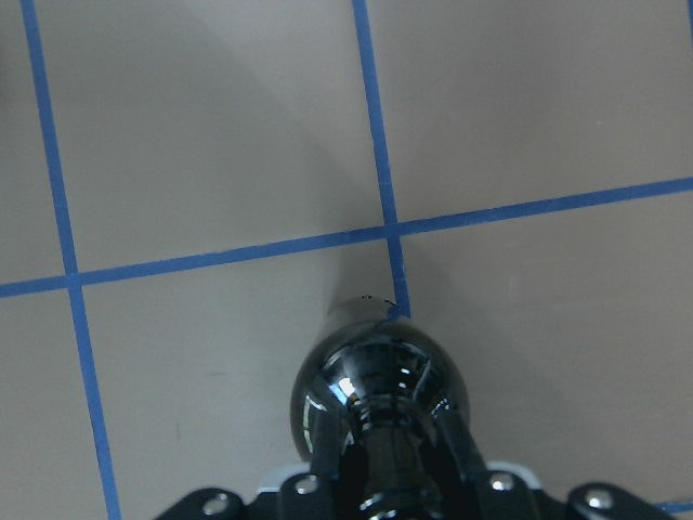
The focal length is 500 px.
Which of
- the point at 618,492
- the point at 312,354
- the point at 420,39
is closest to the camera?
the point at 618,492

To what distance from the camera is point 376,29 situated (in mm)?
364

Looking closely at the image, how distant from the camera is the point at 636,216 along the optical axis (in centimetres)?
36.8

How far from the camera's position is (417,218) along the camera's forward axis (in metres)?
0.369

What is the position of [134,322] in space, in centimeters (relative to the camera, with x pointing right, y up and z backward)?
(-16.1, -4.7, -37.3)

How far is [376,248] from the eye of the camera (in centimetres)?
37.0

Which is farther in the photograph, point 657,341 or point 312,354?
point 657,341

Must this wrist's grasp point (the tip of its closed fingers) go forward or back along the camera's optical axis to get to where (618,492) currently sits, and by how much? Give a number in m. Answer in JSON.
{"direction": "back", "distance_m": 0.054}

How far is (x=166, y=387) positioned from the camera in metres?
0.375

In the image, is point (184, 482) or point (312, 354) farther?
point (184, 482)

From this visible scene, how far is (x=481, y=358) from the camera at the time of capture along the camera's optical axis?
37.3 cm

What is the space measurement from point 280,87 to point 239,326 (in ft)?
0.587

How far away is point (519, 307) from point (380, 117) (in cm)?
17.3

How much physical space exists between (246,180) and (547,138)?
0.731 ft

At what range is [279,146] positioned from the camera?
0.368 metres

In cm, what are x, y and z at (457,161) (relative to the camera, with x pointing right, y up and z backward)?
(7.8, 7.1, -36.7)

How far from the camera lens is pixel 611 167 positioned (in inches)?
14.43

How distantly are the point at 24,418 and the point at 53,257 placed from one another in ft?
0.409

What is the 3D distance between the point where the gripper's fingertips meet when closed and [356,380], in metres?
0.023

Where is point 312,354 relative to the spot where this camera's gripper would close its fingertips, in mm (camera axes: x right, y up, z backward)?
(-27, 20, -39)

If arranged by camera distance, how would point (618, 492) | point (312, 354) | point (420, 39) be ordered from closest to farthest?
point (618, 492) → point (312, 354) → point (420, 39)

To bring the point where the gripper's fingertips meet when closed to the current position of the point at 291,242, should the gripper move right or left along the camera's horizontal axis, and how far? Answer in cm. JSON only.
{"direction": "left", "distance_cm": 5.6}

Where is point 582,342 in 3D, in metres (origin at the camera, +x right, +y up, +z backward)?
(0.171, -0.062, -0.372)

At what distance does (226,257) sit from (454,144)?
0.187 m

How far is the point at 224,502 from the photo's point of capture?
0.348 ft

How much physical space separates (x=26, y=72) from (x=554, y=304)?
0.426m

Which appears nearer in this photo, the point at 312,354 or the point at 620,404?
the point at 312,354
